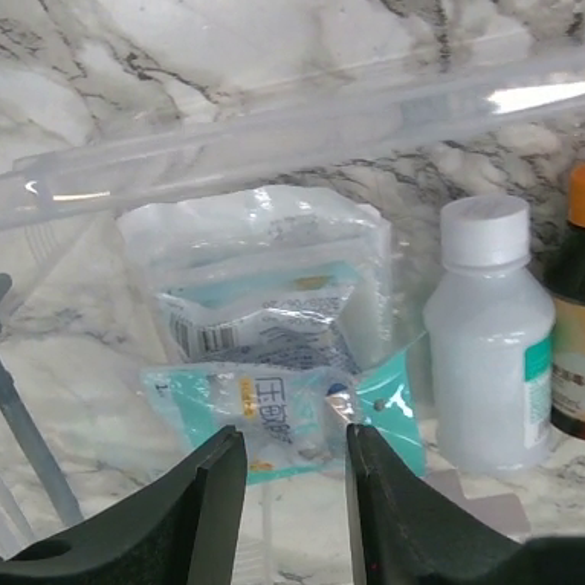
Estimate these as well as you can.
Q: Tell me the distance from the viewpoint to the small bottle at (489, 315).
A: It's about 0.199 m away.
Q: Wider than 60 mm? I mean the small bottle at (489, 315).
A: no
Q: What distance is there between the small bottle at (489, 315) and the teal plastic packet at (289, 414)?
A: Around 0.074 m, point to point.
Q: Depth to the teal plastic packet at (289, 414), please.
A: Around 0.198 m.
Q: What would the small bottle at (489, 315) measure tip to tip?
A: I'd put the small bottle at (489, 315) at 0.100 m.
